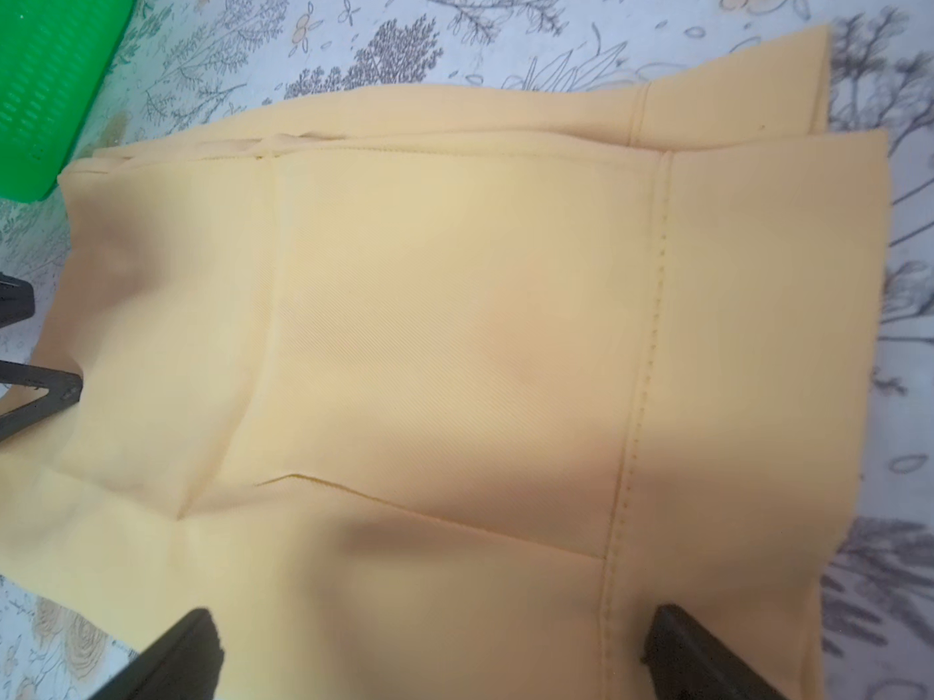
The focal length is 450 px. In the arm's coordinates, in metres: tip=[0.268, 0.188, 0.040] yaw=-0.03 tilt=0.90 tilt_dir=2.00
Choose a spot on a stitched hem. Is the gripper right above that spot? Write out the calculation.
Stitched hem: at (625, 477)
Spot straight below the gripper: (484, 621)
Gap right in the picture ~ 0.038 m
Gap up in the picture ~ 0.032 m
Picture right, in the arm's axes = (cos(yaw), sin(yaw)) = (cos(-0.03), sin(-0.03)) = (1.000, -0.030)
Picture up, in the arm's axes = (-sin(yaw), cos(yaw)) = (0.030, 1.000)
Move = gap right * picture right + gap up * picture up = 0.038 * (1.000, -0.030) + 0.032 * (0.030, 1.000) = (0.039, 0.031) m
Goal = tip + move = (0.268, 0.188) + (0.039, 0.031) = (0.307, 0.219) m
Distance to move = sqrt(0.039**2 + 0.031**2) = 0.050 m
Lined up (within 0.02 m)? 0.050 >= 0.02, so no
